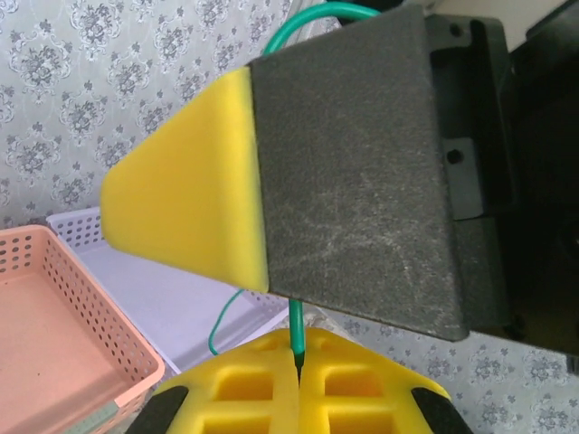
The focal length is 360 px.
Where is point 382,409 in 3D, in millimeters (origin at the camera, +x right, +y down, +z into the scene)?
(15, 32, 58)

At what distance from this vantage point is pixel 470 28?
74mm

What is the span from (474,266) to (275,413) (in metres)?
0.05

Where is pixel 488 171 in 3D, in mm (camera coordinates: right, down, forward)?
(41, -10, 74)

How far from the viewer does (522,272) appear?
70mm

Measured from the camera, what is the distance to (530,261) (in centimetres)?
6.8

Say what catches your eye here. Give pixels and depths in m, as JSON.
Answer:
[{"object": "pink basket", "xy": [54, 334], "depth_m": 0.460}]

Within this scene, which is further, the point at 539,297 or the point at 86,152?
the point at 86,152

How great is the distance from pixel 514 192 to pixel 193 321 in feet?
1.86

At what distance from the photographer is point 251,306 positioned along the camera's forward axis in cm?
65.4

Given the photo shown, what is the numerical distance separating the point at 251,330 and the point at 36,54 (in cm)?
49.1

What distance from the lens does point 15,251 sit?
484 millimetres

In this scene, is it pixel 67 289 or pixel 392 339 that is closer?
pixel 67 289

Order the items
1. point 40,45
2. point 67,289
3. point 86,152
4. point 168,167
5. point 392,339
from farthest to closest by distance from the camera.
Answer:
point 392,339
point 86,152
point 67,289
point 40,45
point 168,167

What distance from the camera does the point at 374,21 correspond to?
5.6 cm

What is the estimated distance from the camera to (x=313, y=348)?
0.260ft

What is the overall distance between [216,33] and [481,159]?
62.7 cm

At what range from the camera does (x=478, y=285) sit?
6.9cm
